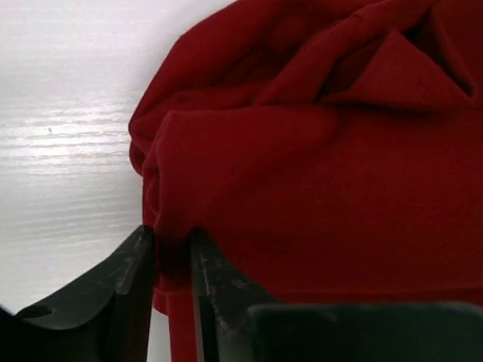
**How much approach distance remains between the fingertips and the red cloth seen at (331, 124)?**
approx. 0.029 metres

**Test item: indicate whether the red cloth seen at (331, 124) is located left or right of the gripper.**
right

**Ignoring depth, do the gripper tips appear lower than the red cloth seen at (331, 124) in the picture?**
yes

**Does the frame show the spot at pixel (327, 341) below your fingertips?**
yes

